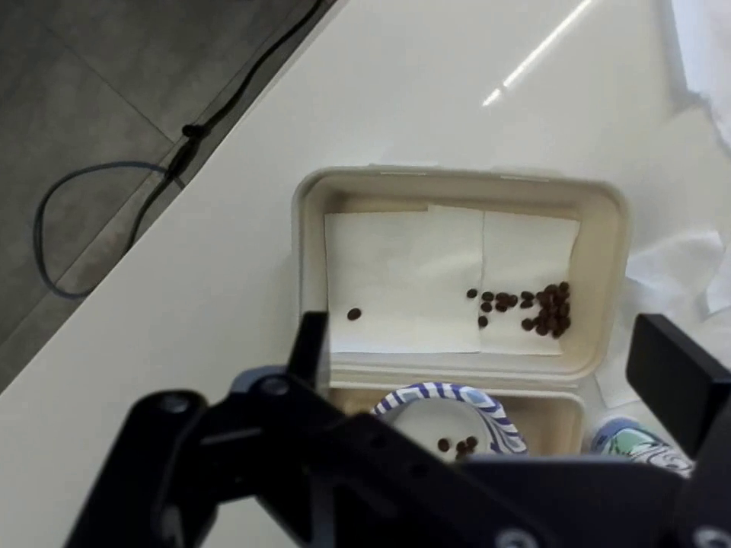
How far into the scene is the pack near x=601, y=266, counting from the camera?
418mm
How far into the scene is the bowl near x=427, y=418, counting from the camera?
467mm
How far into the scene is the point at x=12, y=81, counting from the camera?
1274mm
How far into the scene is the point at x=221, y=336, counting from the camera?
472mm
